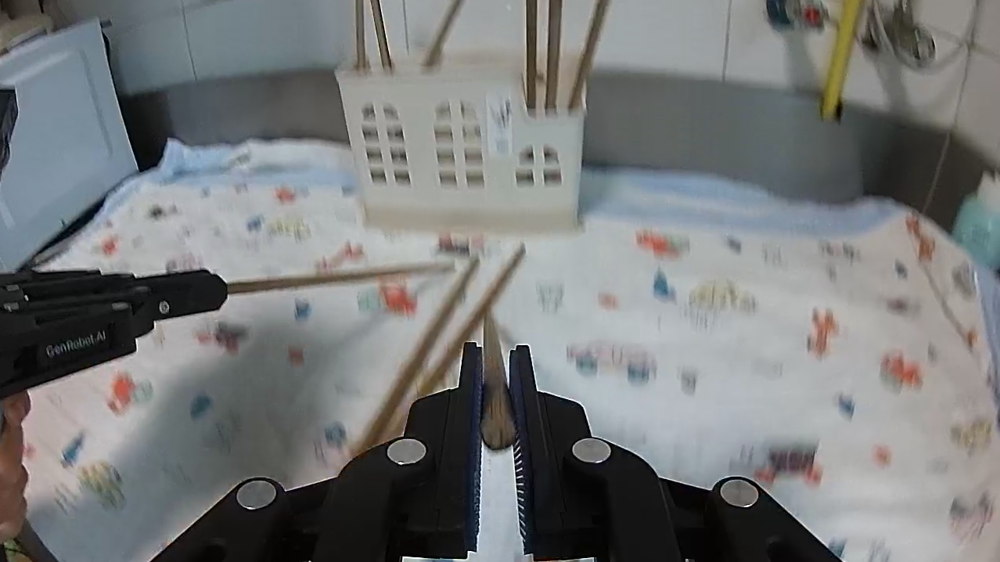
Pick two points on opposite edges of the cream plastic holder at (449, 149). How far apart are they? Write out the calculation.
Physical span ≈ 18.7 cm
Edge pixels: (352, 147), (582, 139)
Apparent span = √((582 - 352)² + (147 - 139)²) = 230 px
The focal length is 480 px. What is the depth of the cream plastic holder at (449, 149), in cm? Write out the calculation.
Depth = focal length × physical span / apparent span = 480 × 18.7 / 230 = 39.0 cm
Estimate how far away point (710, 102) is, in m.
0.42
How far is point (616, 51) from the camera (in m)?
0.44
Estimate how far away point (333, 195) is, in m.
0.48
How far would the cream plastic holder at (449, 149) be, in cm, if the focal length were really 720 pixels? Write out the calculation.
Depth = focal length × physical span / apparent span = 720 × 18.7 / 230 = 58.5 cm
